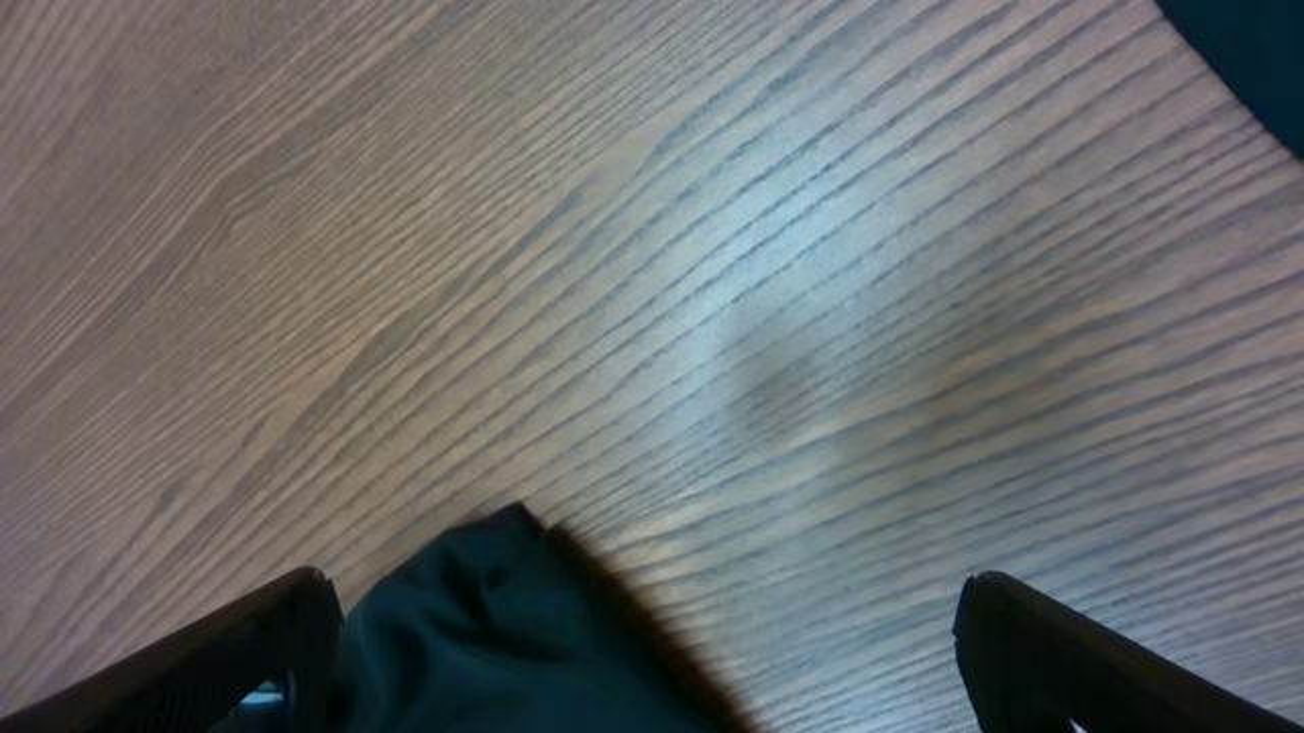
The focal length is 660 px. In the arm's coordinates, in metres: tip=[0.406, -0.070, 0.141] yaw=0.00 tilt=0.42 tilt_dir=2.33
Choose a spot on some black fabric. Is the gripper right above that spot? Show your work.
Black fabric: pixel (1266, 82)
Where the gripper would land: (770, 409)
Offset right in the picture ≈ 0.133 m
Offset up in the picture ≈ 0.101 m
Picture right, in the arm's axes = (cos(yaw), sin(yaw)) = (cos(0.00), sin(0.00)) = (1.000, 0.000)
Picture up, in the arm's axes = (-sin(yaw), cos(yaw)) = (0.000, 1.000)
Move = offset right * picture right + offset up * picture up = 0.133 * (1.000, 0.000) + 0.101 * (0.000, 1.000) = (0.133, 0.101) m
Target = tip + move = (0.406, -0.070) + (0.133, 0.101) = (0.539, 0.031) m
Length of the move = sqrt(0.133^2 + 0.101^2) = 0.167 m
Lined up (within 0.02 m)? 0.167 >= 0.02, so no
